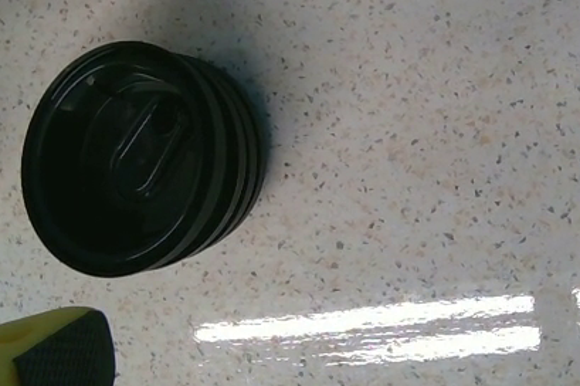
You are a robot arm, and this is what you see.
To move the black lid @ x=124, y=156 toward the frame edge it is already nearest, should the wrist yaw left or right?
right

Say the black lid is blown rightward. Does it drift toward the middle or the edge of the image?
the middle

